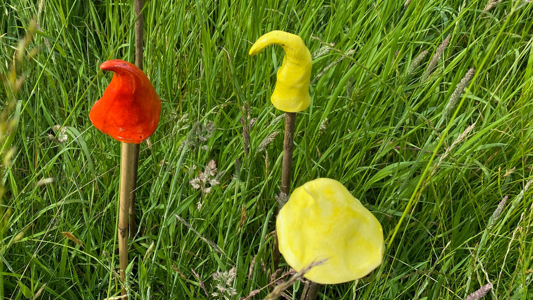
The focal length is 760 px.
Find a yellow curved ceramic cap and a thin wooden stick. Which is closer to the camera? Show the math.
Yellow curved ceramic cap: at (329, 233), depth ≈ 62.0 cm
Thin wooden stick: at (139, 56), depth ≈ 81.8 cm
Comparison: 62.0 < 81.8
Closer: yellow curved ceramic cap
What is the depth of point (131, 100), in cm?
69.0
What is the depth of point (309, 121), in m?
0.95
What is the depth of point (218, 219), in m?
0.93
